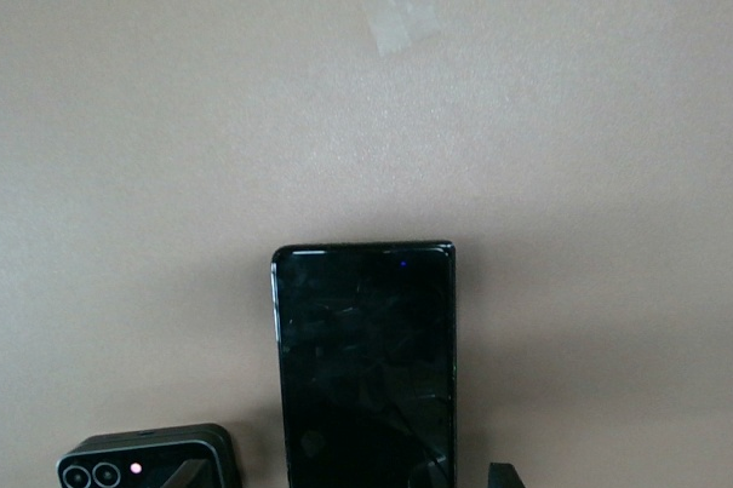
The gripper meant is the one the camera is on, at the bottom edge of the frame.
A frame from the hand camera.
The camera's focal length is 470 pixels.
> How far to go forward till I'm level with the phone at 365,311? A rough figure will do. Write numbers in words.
two centimetres
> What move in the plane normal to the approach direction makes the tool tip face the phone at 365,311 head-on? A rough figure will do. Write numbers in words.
zero centimetres to the right, then five centimetres up
